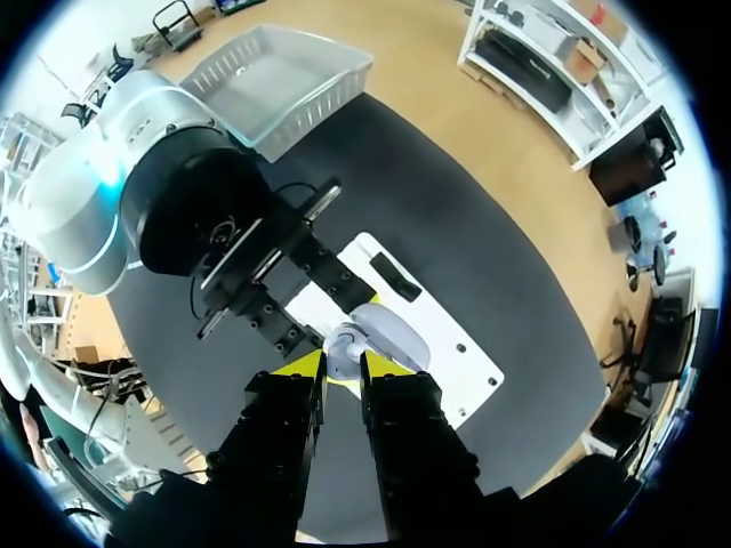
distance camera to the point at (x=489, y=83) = 44.7 inches
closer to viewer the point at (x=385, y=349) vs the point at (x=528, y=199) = The point at (x=385, y=349)
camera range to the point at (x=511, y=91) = 43.6 inches
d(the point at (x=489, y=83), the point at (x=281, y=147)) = 69.3 inches
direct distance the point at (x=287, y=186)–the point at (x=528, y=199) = 53.4 inches
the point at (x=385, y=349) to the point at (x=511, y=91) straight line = 78.5 inches
